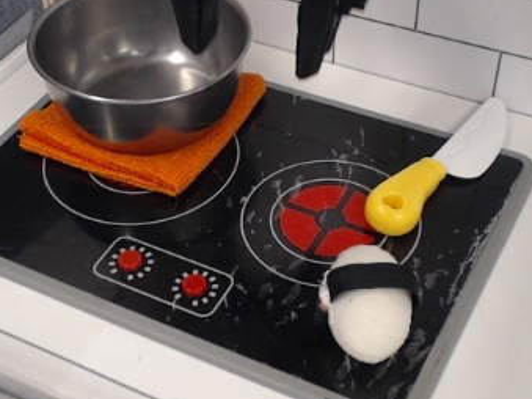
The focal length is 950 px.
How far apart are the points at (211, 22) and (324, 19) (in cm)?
7.0
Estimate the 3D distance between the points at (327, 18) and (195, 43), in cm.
7.1
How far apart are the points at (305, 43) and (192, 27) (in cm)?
5.7
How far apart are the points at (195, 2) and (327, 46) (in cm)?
6.5
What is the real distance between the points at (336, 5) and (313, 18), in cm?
1.2
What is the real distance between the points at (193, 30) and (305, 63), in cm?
5.6
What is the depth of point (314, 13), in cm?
42.2
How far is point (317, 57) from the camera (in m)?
0.437
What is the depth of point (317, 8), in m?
0.420
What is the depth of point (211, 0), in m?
0.460
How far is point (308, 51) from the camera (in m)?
0.437
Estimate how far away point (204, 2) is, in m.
0.453
